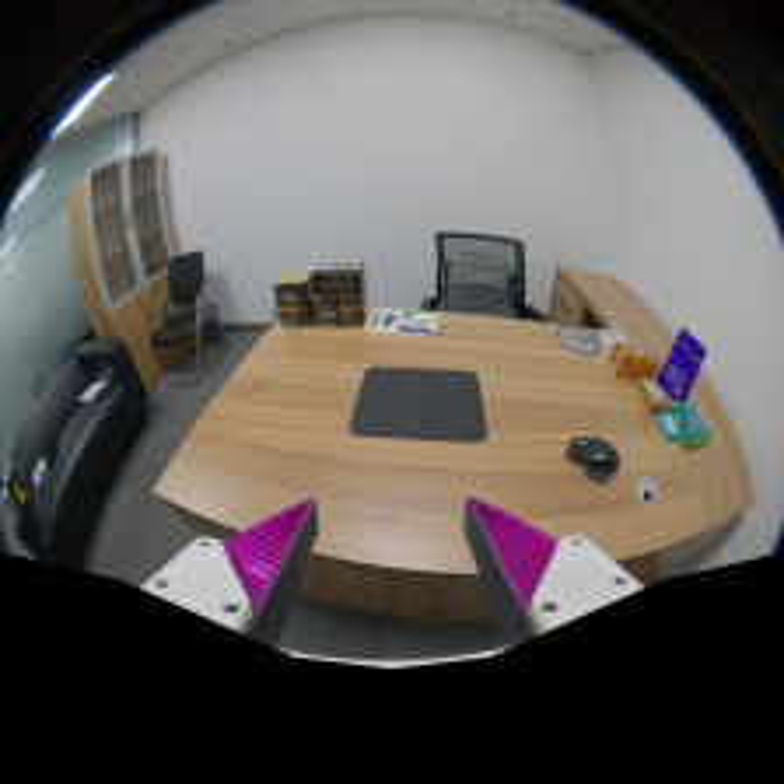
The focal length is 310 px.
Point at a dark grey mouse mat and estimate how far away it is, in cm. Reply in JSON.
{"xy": [421, 404], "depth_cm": 61.8}
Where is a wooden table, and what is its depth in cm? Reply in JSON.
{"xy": [316, 449], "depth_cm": 53.6}
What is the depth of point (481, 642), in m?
0.771
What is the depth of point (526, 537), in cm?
10.9
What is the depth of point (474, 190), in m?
1.499
